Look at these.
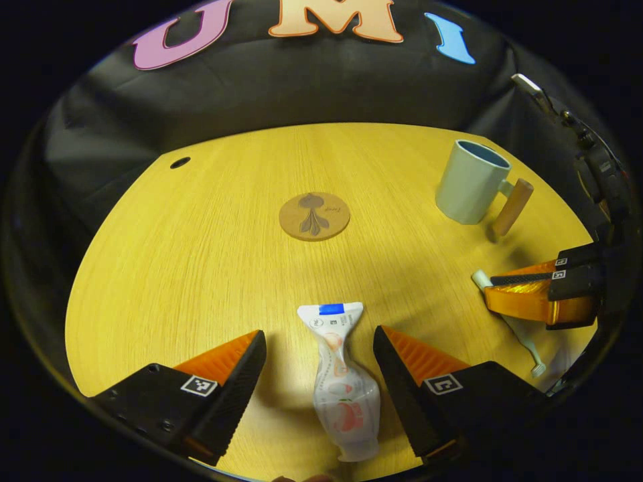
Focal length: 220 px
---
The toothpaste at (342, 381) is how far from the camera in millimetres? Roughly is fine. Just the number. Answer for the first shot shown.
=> 108
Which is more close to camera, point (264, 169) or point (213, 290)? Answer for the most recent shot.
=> point (213, 290)
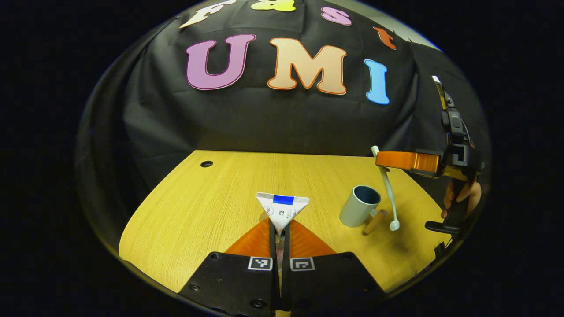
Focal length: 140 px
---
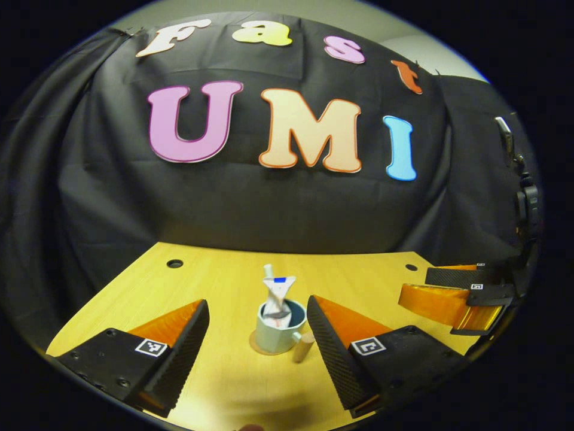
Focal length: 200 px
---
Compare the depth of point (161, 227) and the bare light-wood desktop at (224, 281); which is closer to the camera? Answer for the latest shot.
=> bare light-wood desktop at (224, 281)
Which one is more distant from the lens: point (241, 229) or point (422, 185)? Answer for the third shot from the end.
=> point (422, 185)
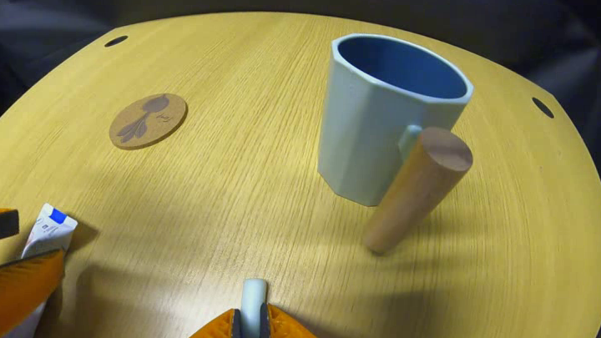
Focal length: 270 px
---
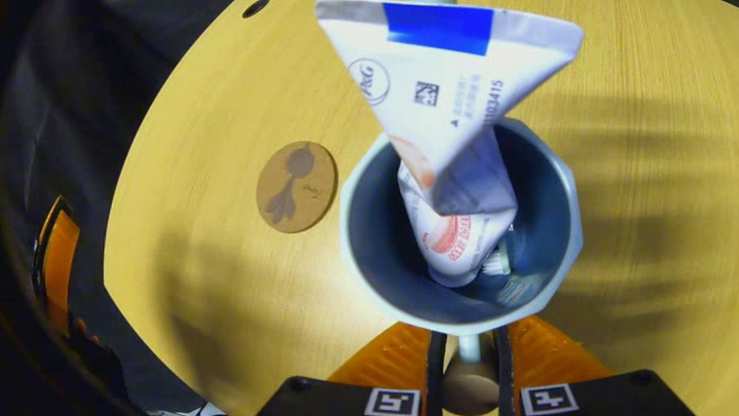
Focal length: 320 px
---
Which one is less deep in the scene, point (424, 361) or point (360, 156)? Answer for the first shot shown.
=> point (424, 361)
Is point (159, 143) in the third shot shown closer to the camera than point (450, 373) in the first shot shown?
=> No
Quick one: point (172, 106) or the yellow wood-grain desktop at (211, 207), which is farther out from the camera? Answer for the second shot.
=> point (172, 106)
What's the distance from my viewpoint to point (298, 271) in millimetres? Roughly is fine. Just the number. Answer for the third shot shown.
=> 536
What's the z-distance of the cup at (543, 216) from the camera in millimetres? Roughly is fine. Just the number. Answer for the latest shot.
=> 97
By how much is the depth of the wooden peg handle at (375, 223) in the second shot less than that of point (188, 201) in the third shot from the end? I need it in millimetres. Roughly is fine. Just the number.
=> 325
